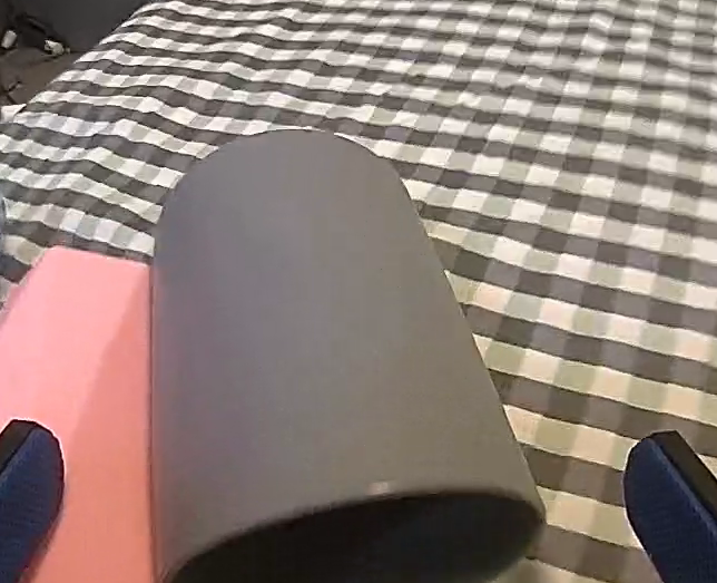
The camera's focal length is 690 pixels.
Q: Ranking the point seen at (65, 410) and the grey-white checked tablecloth seen at (627, 198) by distance from the camera, which comes out farther?
A: The grey-white checked tablecloth.
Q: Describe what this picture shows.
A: A smooth grey rounded object with a dark opening stands beside a pink object on a checked cloth, between two dark blue gripper fingers.
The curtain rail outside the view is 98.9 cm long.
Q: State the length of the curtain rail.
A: 98.9 cm
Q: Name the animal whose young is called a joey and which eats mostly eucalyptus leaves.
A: The koala
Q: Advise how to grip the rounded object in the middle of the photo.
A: Close the jaws gently on its opposite sides so it isn't squashed or knocked over.
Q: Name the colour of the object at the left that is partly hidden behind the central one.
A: Pink
